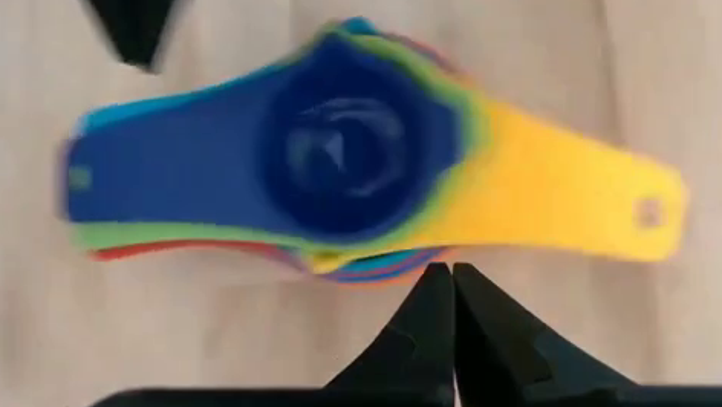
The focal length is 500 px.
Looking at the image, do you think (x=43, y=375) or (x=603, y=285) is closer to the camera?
(x=603, y=285)

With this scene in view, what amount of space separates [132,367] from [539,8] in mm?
236

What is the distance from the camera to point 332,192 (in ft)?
0.483

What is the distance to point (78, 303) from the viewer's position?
0.228m

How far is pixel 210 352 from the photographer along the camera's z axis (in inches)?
8.51

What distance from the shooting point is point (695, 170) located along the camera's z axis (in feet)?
0.642

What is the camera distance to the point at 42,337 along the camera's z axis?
0.228 metres

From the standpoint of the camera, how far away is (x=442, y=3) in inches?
8.70

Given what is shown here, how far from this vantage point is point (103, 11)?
13.0cm

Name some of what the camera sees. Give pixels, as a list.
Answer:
- yellow handle (580, 204)

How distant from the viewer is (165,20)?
134 millimetres

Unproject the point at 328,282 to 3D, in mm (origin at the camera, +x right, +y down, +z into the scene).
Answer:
(-13, 33, 213)

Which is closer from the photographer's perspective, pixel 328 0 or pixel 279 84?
pixel 279 84

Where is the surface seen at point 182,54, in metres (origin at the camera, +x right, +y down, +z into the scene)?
(-0.081, -0.069, 0.237)

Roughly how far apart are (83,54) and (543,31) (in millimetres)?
213

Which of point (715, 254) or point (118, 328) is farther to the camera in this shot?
point (118, 328)

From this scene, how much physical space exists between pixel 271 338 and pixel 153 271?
0.197ft

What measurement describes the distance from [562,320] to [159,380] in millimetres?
170
